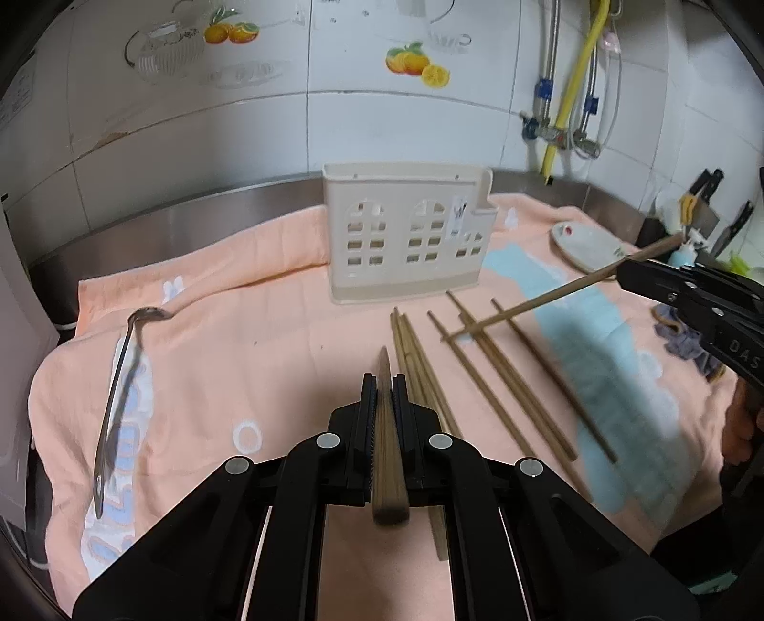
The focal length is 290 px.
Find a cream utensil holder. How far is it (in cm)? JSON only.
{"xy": [405, 235], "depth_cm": 28.6}
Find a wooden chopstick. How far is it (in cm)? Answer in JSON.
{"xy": [387, 458], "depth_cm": 7.8}
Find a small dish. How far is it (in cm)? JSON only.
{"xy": [589, 242], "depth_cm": 48.3}
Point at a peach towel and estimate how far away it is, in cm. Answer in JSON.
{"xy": [268, 335], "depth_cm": 27.8}
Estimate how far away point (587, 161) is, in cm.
51.4
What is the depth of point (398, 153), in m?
0.374
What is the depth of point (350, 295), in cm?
32.3
